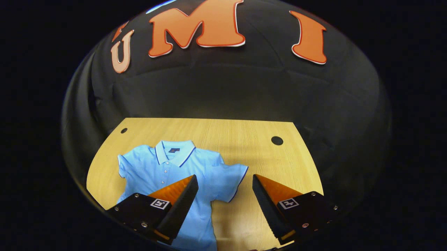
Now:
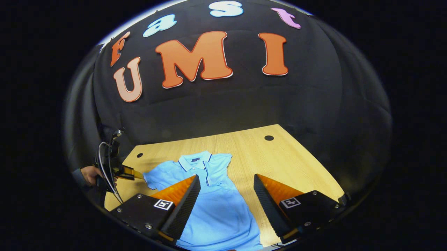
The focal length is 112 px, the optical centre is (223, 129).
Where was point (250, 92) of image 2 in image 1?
[267, 73]
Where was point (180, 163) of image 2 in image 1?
[156, 151]
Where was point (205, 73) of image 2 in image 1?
[203, 38]
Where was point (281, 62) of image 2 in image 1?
[320, 48]
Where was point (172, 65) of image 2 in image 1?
[162, 31]
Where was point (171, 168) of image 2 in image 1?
[145, 155]
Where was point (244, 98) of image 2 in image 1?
[257, 79]
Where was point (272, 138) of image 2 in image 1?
[281, 142]
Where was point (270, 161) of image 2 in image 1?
hidden
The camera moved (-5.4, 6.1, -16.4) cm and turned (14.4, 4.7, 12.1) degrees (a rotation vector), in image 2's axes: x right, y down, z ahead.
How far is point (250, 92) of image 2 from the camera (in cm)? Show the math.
Match in image 1: (267, 73)
Lens distortion: too large to triangulate
Estimated depth ≈ 53.8 cm
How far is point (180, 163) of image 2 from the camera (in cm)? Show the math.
Match in image 1: (156, 151)
Lens distortion: too large to triangulate
Estimated depth ≈ 46.9 cm
